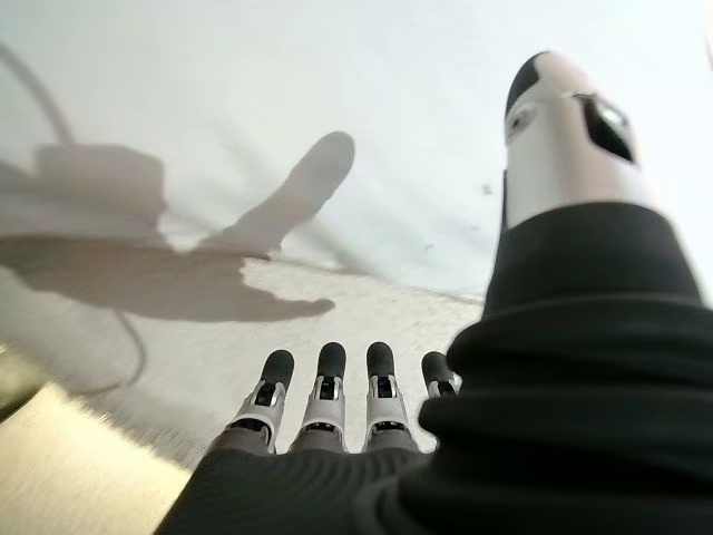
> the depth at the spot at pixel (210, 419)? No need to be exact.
23 cm.
